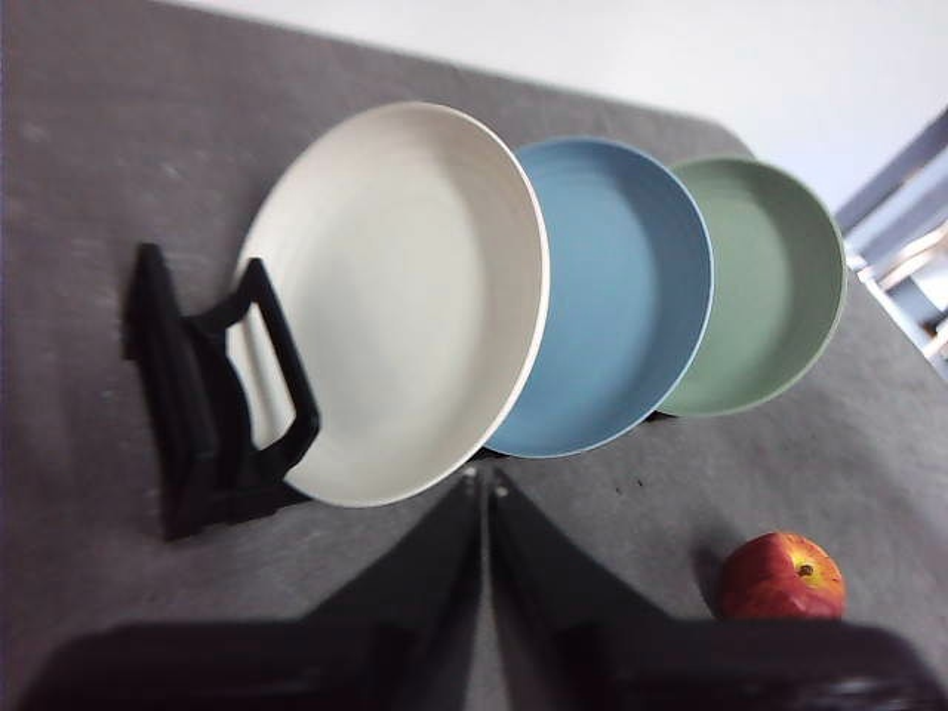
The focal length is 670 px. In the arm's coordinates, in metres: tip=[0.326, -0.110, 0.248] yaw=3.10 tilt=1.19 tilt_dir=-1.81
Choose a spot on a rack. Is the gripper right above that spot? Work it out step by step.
Rack: at (224, 402)
Where the gripper would land: below the picture
Offset right in the picture ≈ -0.056 m
Offset up in the picture ≈ 0.168 m
Picture right, in the arm's axes = (cos(yaw), sin(yaw)) = (cos(3.10), sin(3.10)) = (-0.999, 0.042)
Picture up, in the arm's axes = (-sin(yaw), cos(yaw)) = (-0.042, -0.999)
Move = offset right · picture right + offset up · picture up = -0.056 · (-0.999, 0.042) + 0.168 · (-0.042, -0.999) = (0.049, -0.170) m
Target = tip + move = (0.326, -0.110) + (0.049, -0.170) = (0.375, -0.280) m
Distance to move = √(0.049² + (-0.170)²) = 0.177 m
Lined up (within 0.02 m)? 0.177 ≥ 0.02, so no
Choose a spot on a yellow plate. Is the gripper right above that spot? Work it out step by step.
Yellow plate: at (402, 296)
Where the gripper would land: below the picture
Offset right in the picture ≈ 0.012 m
Offset up in the picture ≈ 0.210 m
Picture right, in the arm's axes = (cos(yaw), sin(yaw)) = (cos(3.10), sin(3.10)) = (-0.999, 0.042)
Picture up, in the arm's axes = (-sin(yaw), cos(yaw)) = (-0.042, -0.999)
Move = offset right · picture right + offset up · picture up = 0.012 · (-0.999, 0.042) + 0.210 · (-0.042, -0.999) = (-0.021, -0.209) m
Target = tip + move = (0.326, -0.110) + (-0.021, -0.209) = (0.305, -0.319) m
Distance to move = √((-0.021)² + (-0.209)²) = 0.210 m
Lined up (within 0.02 m)? 0.210 ≥ 0.02, so no
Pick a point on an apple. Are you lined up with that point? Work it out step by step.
Apple: at (784, 579)
Where the gripper would land: below the picture
Offset right in the picture ≈ 0.291 m
Offset up in the picture ≈ 0.132 m
Picture right, in the arm's axes = (cos(yaw), sin(yaw)) = (cos(3.10), sin(3.10)) = (-0.999, 0.042)
Picture up, in the arm's axes = (-sin(yaw), cos(yaw)) = (-0.042, -0.999)
Move = offset right · picture right + offset up · picture up = 0.291 · (-0.999, 0.042) + 0.132 · (-0.042, -0.999) = (-0.296, -0.120) m
Target = tip + move = (0.326, -0.110) + (-0.296, -0.120) = (0.030, -0.230) m
Distance to move = √((-0.296)² + (-0.120)²) = 0.319 m
Lined up (within 0.02 m)? 0.319 ≥ 0.02, so no
